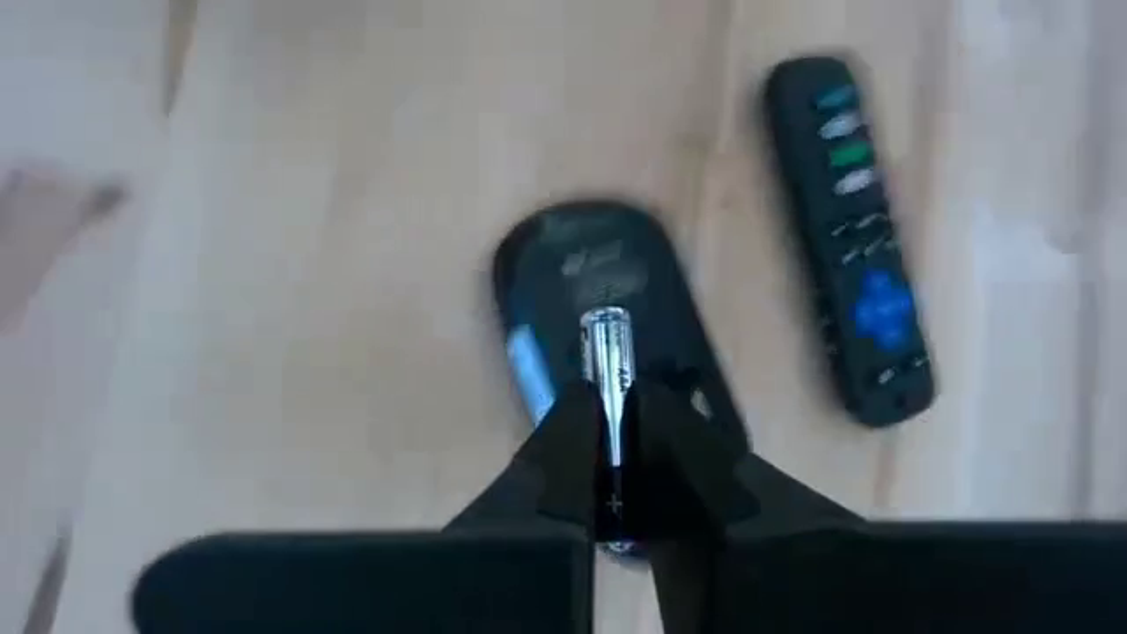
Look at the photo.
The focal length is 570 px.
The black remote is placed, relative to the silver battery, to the right in this shot.
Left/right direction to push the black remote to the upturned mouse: left.
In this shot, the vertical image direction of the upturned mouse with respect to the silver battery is up.
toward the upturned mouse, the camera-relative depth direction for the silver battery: farther
